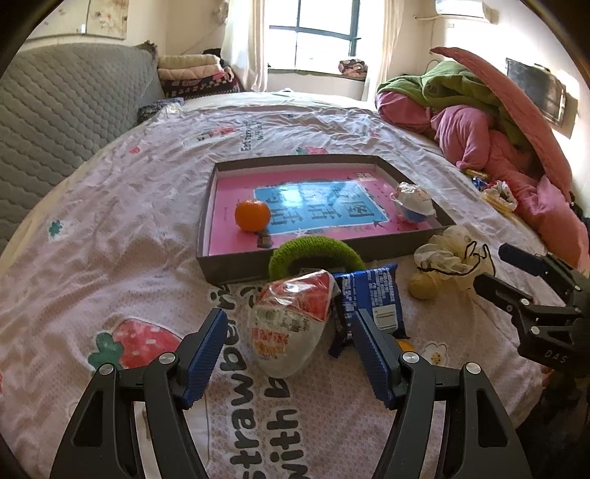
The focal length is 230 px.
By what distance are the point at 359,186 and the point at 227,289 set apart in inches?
10.41

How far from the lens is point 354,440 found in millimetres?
113

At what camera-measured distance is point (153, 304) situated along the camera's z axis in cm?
17.7

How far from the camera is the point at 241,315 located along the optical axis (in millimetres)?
181

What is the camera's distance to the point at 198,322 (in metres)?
0.17

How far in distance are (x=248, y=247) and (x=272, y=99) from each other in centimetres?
119.6

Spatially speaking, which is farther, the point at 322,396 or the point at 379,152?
the point at 379,152

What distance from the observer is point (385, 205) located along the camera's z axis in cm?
30.9

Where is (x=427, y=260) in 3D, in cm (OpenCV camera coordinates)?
(12.3, 0.7, 17.8)

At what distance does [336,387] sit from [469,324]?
151 mm

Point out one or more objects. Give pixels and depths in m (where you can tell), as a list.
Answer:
- pink strawberry-print bed sheet (111, 236): 0.235 m
- clear-wrapped red-and-white food packet (293, 326)

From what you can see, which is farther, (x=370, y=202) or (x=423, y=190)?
(x=370, y=202)

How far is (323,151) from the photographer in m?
0.47

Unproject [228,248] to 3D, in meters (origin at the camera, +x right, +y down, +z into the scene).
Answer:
(-0.067, -0.005, 0.238)

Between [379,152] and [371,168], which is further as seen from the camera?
[379,152]

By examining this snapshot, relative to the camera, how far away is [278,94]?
4.095 ft

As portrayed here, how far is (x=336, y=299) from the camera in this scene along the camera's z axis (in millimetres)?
168

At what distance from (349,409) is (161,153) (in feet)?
1.86
